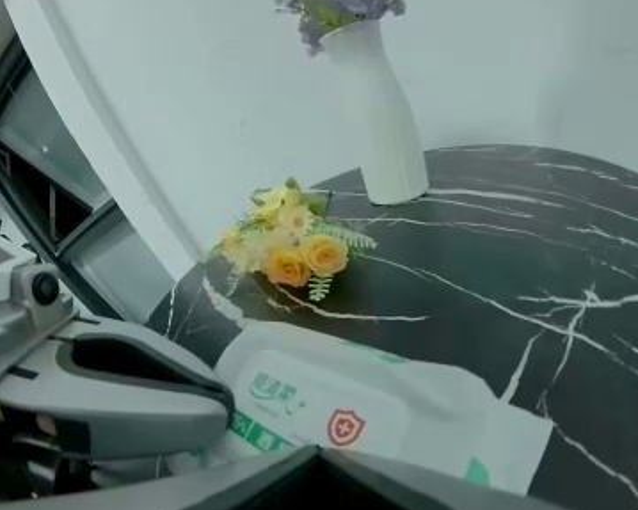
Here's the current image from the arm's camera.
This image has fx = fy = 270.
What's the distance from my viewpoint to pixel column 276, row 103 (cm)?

58.7cm

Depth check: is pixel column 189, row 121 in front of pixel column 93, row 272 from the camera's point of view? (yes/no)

Yes

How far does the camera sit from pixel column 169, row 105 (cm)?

58.7cm

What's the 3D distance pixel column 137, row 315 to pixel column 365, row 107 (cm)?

167.7cm

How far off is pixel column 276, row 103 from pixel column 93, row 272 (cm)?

140.5cm

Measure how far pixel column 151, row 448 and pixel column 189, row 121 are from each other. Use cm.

70.3cm

